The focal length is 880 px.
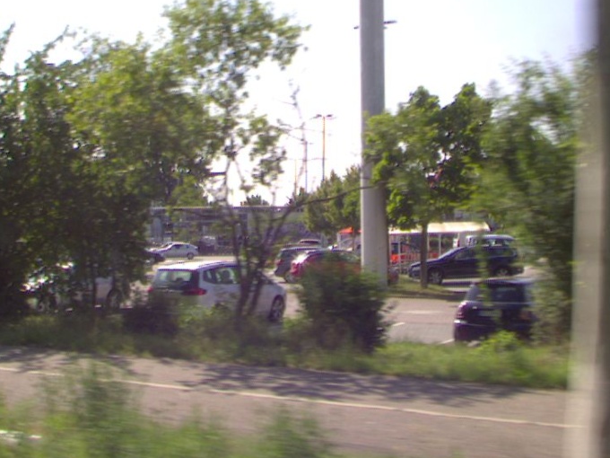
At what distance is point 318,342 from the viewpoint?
11485 millimetres

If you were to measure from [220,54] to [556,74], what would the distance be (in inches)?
192

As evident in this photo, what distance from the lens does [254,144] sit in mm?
14578

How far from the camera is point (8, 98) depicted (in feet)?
50.7

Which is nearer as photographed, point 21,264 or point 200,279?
point 21,264

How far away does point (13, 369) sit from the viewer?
32.8 feet

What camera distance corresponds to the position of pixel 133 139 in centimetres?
1181

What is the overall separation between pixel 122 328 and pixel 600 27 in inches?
442

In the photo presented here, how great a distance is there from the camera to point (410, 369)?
10.00 m

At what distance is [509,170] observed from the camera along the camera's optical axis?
1061 cm

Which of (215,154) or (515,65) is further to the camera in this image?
(215,154)

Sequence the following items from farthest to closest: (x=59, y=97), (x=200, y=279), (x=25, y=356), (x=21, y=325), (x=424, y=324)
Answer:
1. (x=424, y=324)
2. (x=200, y=279)
3. (x=21, y=325)
4. (x=59, y=97)
5. (x=25, y=356)

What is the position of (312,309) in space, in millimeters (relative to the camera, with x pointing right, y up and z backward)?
(92, -1075, -12278)

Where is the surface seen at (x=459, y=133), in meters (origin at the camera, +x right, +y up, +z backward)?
(5.13, 3.09, -30.08)

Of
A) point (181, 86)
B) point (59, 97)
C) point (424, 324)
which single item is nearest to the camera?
point (181, 86)

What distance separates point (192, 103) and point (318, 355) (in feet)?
12.4

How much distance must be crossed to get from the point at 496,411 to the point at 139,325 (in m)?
7.24

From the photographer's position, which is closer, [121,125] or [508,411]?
[508,411]

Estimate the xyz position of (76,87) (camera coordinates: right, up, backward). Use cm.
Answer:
(-360, 214, -1370)

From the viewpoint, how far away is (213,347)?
37.6 ft

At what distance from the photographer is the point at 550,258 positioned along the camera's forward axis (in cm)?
1026

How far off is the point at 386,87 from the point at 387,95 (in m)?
0.31

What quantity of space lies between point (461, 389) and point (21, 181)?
433 inches
